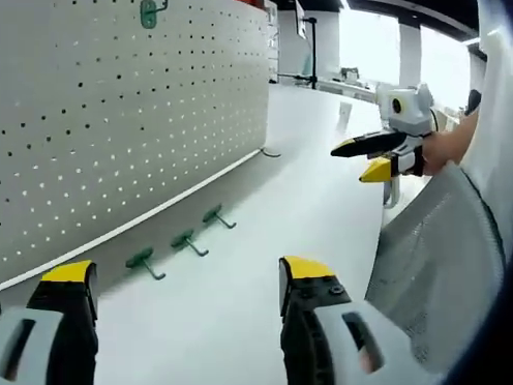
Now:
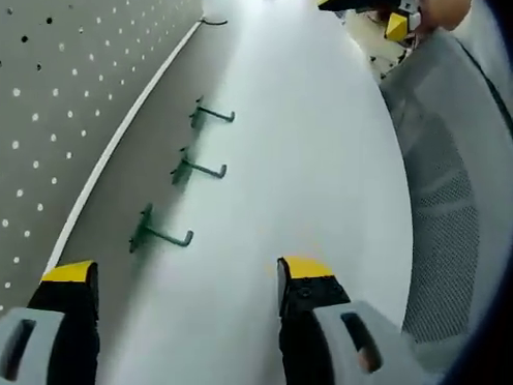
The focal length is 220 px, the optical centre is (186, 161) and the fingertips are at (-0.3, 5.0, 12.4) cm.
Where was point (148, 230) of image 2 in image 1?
[143, 263]
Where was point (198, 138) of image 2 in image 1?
[203, 230]
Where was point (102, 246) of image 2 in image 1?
[102, 260]
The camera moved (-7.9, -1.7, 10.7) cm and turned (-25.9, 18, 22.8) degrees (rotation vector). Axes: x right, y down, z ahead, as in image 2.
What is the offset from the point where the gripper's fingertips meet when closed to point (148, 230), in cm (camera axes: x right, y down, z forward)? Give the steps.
In image 1: (143, 263)
Lens distortion: too large to triangulate
Depth ≈ 17.9 cm
Right of the camera ≈ -3.2 cm
Down from the camera ≈ 5.9 cm
Offset = (right, down, depth) − fingertips = (-3.2, 5.9, 17.9) − (-0.3, 5.0, 12.4) = (-2.9, 0.9, 5.5) cm
Would closing now pinch that exact spot? no
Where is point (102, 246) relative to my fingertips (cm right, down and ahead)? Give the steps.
In image 1: (102, 260)
Lens distortion: too large to triangulate
Depth ≈ 17.6 cm
Right of the camera ≈ -7.5 cm
Down from the camera ≈ 7.7 cm
Offset = (right, down, depth) − fingertips = (-7.5, 7.7, 17.6) − (-0.3, 5.0, 12.4) = (-7.2, 2.7, 5.2) cm
Would closing now pinch that exact spot? no
